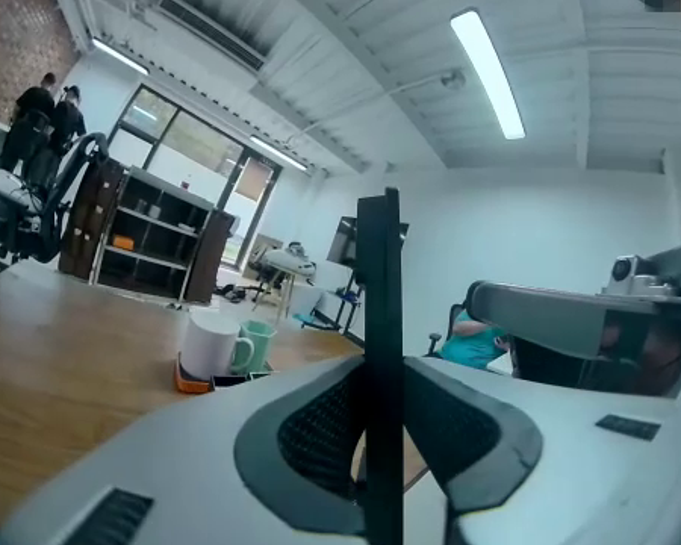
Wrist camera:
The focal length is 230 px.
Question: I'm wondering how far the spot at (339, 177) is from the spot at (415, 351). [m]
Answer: Around 3.559 meters, point to point.

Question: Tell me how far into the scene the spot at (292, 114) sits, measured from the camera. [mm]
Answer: Close to 3046 millimeters.

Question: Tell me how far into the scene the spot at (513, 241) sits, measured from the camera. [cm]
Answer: The spot at (513, 241) sits about 190.7 centimeters away.

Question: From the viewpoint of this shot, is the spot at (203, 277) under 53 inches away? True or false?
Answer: False.

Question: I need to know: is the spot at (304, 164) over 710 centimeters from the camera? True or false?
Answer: False.

